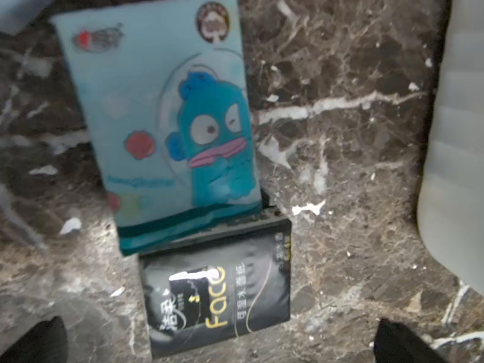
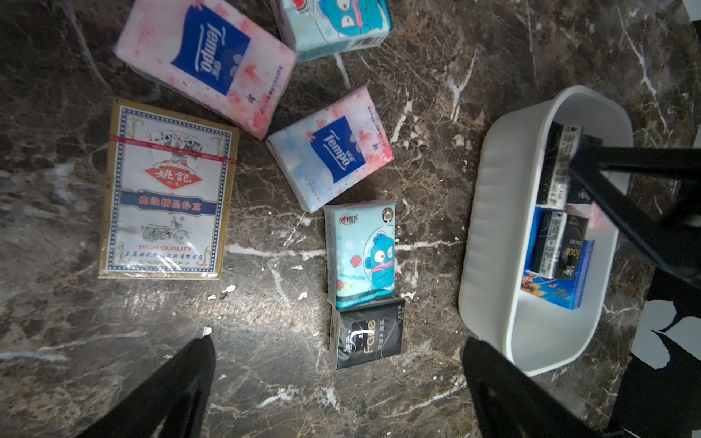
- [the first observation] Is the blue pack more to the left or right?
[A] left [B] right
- A
